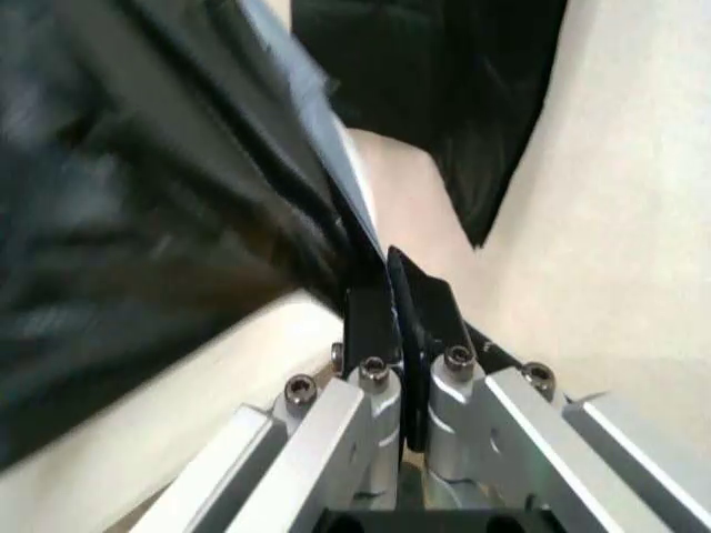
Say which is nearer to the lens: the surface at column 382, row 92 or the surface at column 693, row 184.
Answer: the surface at column 693, row 184
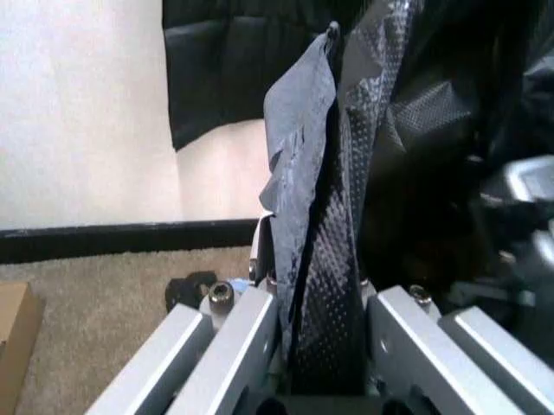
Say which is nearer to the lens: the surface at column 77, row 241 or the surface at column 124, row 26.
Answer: the surface at column 124, row 26
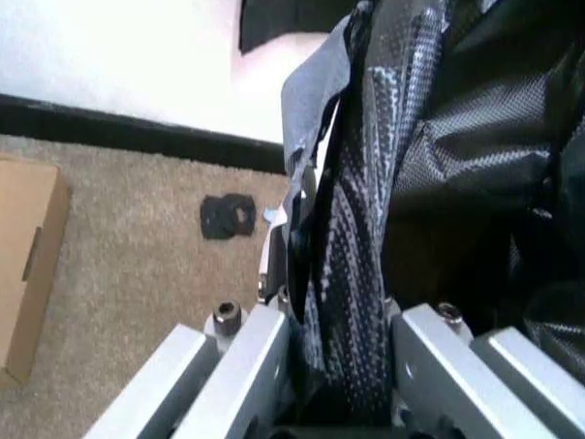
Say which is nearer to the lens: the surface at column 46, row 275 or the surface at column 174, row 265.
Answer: the surface at column 46, row 275
